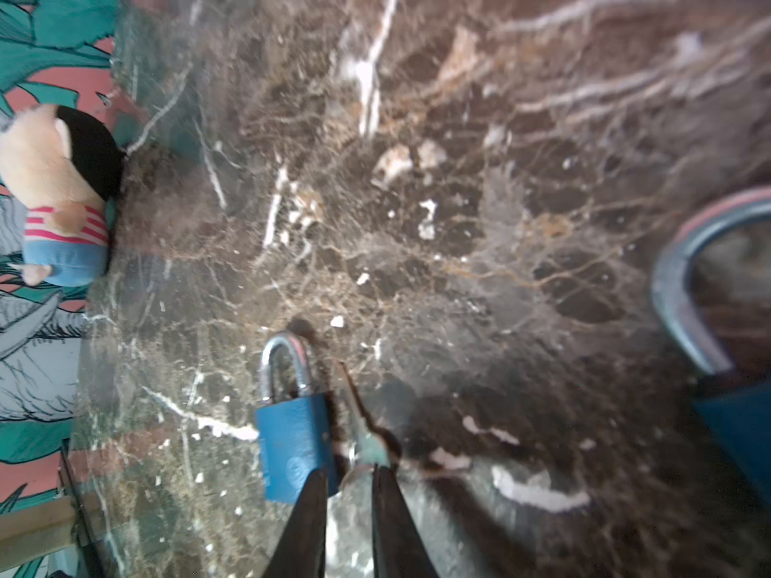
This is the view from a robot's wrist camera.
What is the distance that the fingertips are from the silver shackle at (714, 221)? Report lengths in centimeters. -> 10.2 cm
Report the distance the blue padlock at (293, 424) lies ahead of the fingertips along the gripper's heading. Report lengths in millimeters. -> 29 mm
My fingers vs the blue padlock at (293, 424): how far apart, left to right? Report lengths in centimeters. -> left 1.9 cm
